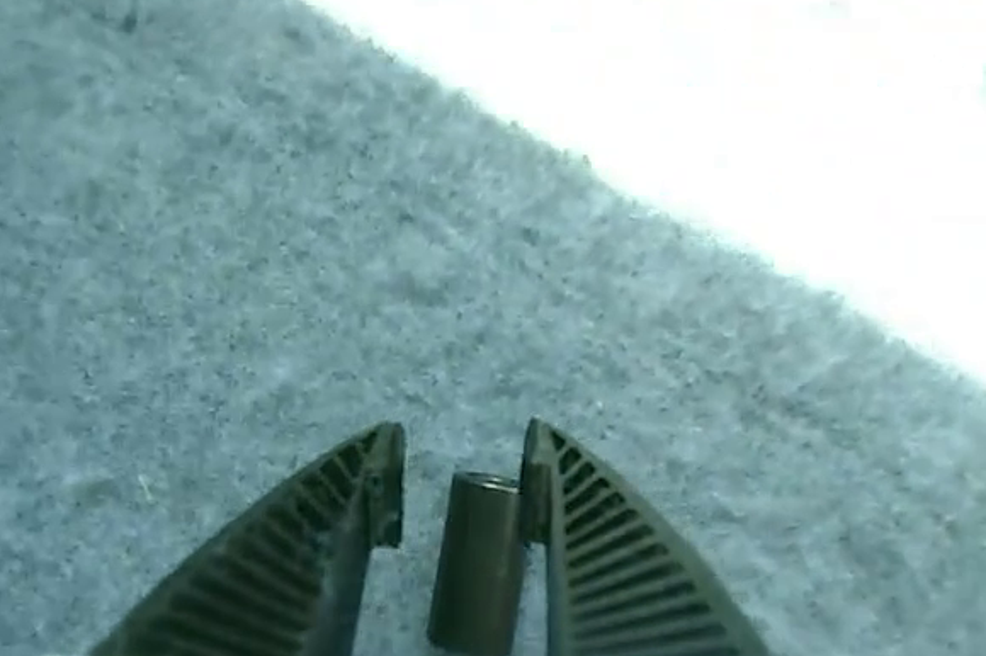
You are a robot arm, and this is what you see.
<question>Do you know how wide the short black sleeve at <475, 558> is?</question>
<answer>1.7 cm</answer>
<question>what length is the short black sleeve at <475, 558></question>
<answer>3.5 cm</answer>
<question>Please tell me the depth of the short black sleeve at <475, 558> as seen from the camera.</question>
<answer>15.2 cm</answer>
